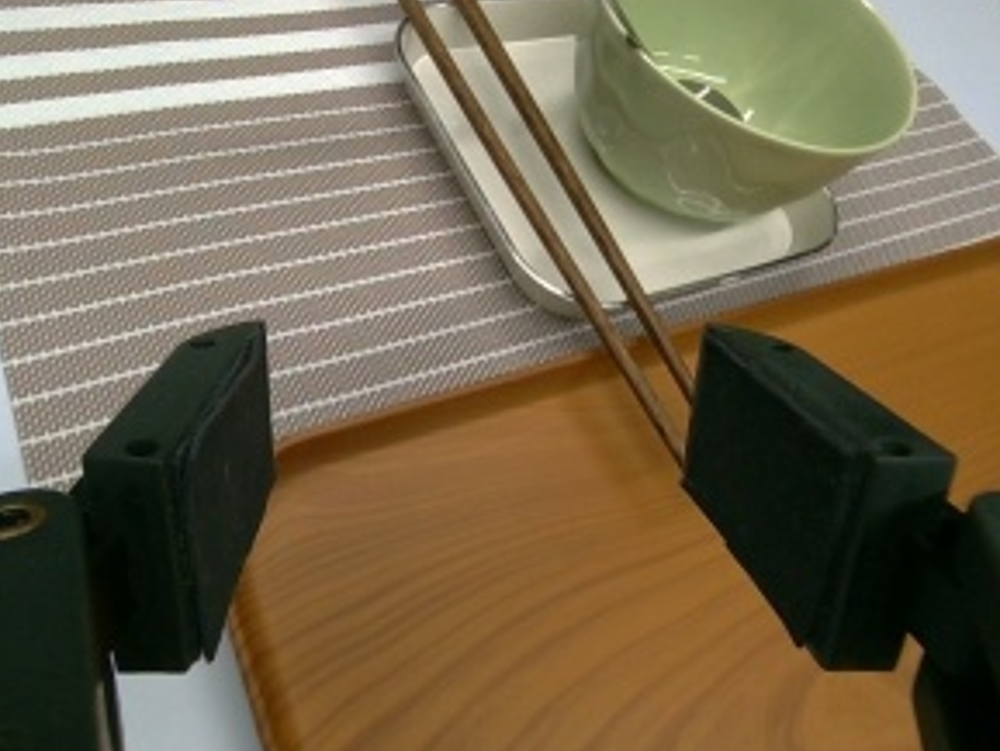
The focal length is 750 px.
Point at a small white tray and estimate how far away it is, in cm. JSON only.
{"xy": [686, 254], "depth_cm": 28.7}
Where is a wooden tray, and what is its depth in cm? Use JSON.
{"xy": [510, 631], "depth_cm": 20.2}
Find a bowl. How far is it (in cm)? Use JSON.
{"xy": [759, 98], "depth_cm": 31.4}
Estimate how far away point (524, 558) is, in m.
0.21
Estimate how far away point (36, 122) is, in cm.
24.9
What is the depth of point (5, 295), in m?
0.22
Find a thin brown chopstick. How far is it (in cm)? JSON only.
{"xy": [666, 430], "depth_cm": 22.2}
